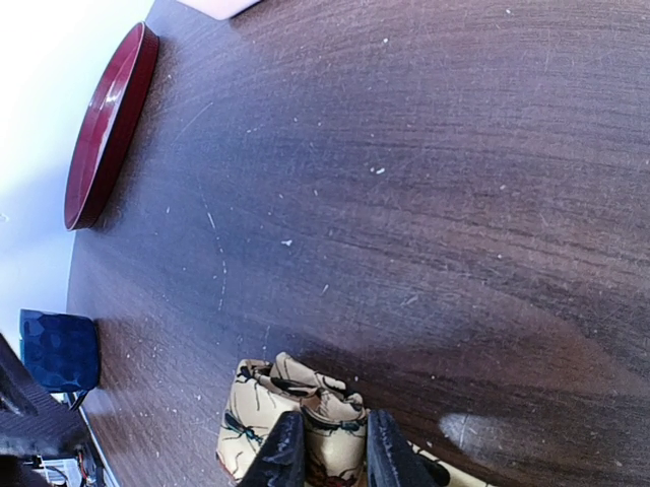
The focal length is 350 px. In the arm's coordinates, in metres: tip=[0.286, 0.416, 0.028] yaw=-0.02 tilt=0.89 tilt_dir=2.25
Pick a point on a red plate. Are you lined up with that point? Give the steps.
Red plate: pixel (107, 156)
Going straight down, the gripper lands at: (334, 426)
Gap right in the picture ~ -0.275 m
Gap up in the picture ~ 0.188 m
Picture right, in the arm's axes = (cos(yaw), sin(yaw)) = (cos(-0.02), sin(-0.02)) = (1.000, -0.020)
Picture up, in the arm's axes = (-sin(yaw), cos(yaw)) = (0.020, 1.000)
Move = gap right * picture right + gap up * picture up = -0.275 * (1.000, -0.020) + 0.188 * (0.020, 1.000) = (-0.271, 0.194) m
Target = tip + move = (0.286, 0.416) + (-0.271, 0.194) = (0.015, 0.610) m
Distance to move = sqrt((-0.271)**2 + 0.194**2) = 0.333 m
Lined up (within 0.02 m)? 0.333 >= 0.02, so no
